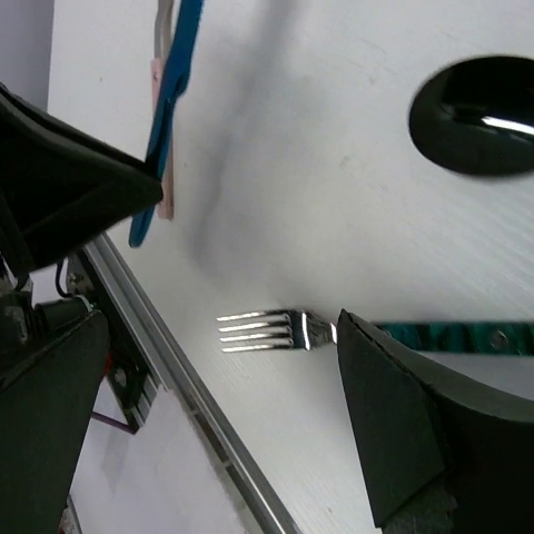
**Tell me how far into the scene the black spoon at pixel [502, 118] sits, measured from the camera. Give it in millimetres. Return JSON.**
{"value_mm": 138}

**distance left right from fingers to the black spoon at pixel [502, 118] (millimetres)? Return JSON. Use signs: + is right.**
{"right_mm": 90}

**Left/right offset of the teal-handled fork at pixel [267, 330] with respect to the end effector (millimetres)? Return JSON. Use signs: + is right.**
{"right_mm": 22}

